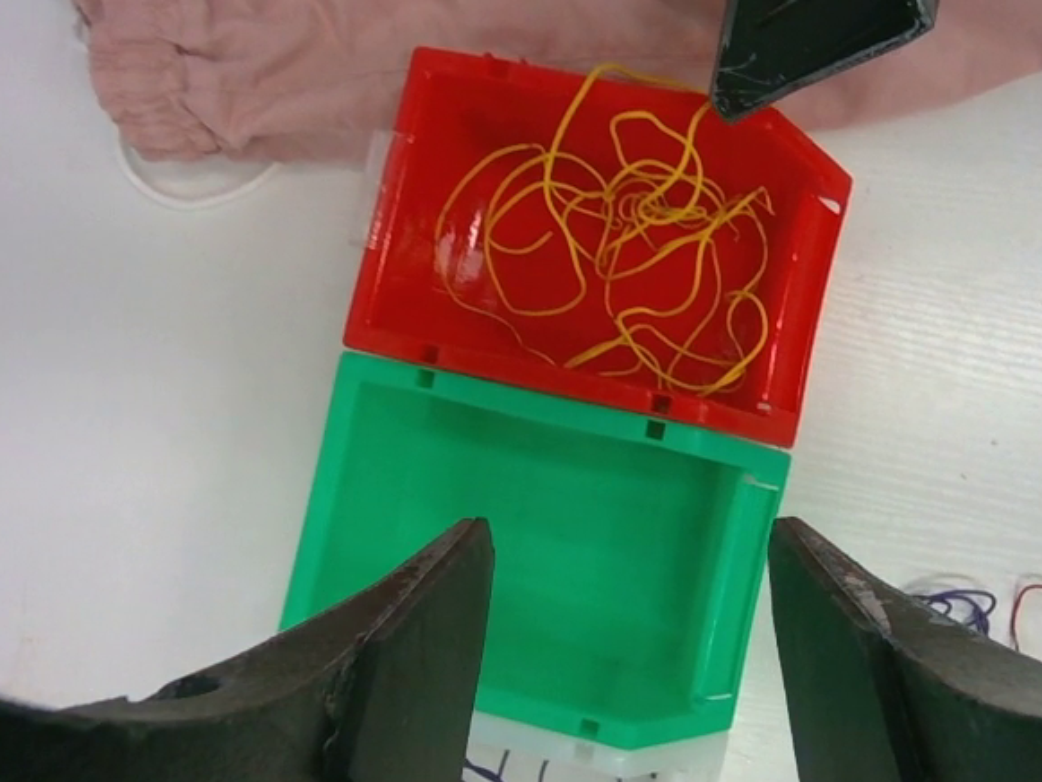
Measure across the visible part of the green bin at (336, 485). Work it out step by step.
Physical span ≈ 18.3 cm
Edge pixels: (307, 508), (753, 609)
Span in the image = √((753 − 307)² + (609 − 508)²) = 457 px
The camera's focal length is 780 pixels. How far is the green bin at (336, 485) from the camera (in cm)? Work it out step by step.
Distance from the camera = focal length × physical span ÷ span in the image = 780 × 18.3 ÷ 457 = 31.2 cm
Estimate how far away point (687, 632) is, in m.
0.331
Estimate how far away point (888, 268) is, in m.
0.357
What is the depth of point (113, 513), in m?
0.380
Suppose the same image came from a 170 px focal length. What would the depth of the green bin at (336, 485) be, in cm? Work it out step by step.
Distance from the camera = focal length × physical span ÷ span in the image = 170 × 18.3 ÷ 457 = 6.8 cm
